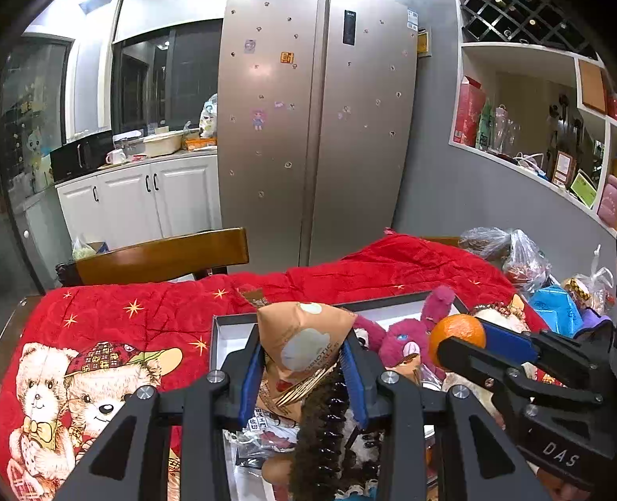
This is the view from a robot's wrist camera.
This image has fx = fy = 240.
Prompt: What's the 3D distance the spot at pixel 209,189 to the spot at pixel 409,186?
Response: 1160mm

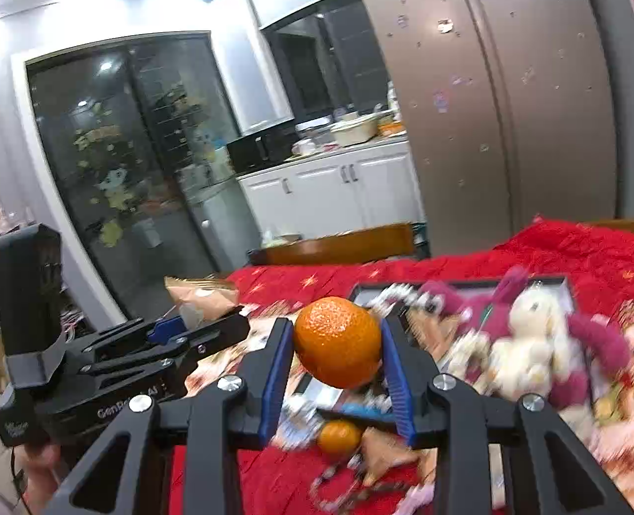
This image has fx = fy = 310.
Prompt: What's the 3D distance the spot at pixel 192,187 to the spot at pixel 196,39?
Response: 1264mm

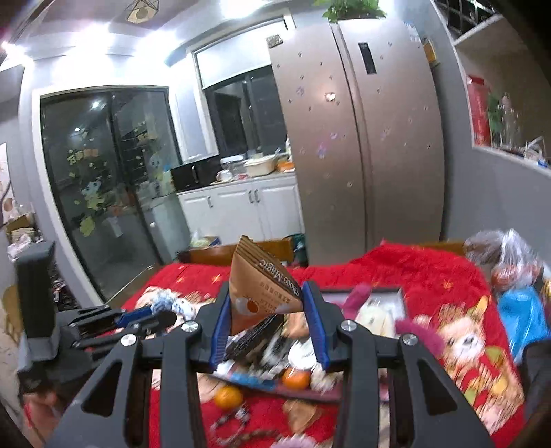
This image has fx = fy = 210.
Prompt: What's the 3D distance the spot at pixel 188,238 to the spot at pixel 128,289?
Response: 1870mm

